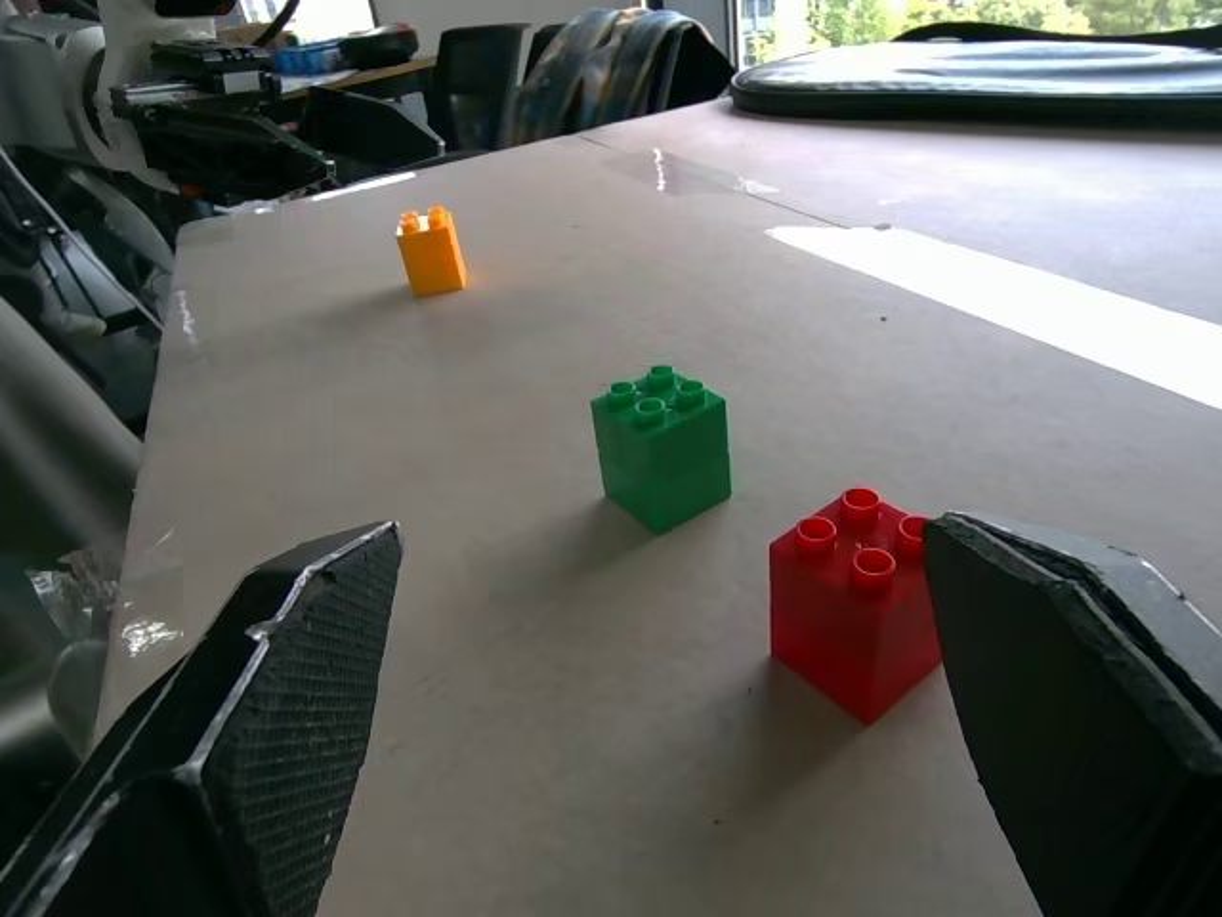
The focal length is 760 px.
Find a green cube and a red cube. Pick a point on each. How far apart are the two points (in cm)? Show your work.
Green cube: at (659, 425), depth ≈ 21.7 cm
Red cube: at (854, 631), depth ≈ 15.8 cm
Offset across the image ≈ 5.9 cm
Depth offset = 21.7 − 15.8 = 5.9 cm
Distance = √(offset across the image² + depth offset²) = √(5.9² + 5.9²) = 8.3 cm
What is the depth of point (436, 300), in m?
0.424
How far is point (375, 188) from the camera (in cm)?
72.2
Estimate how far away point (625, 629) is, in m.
0.202
